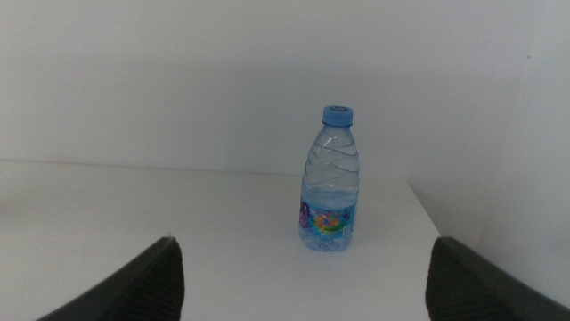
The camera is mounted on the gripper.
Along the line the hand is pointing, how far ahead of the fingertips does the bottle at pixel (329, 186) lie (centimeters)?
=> 30.1
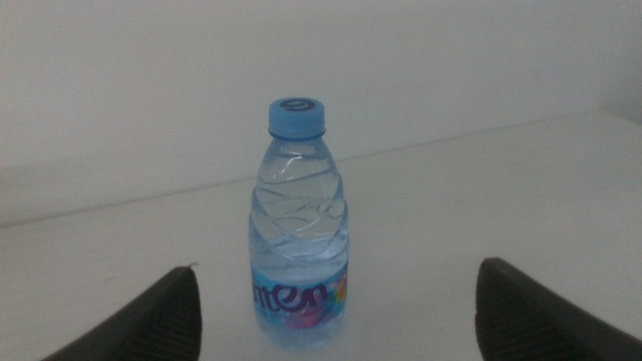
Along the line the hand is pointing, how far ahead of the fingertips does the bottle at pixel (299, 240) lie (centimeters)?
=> 12.1
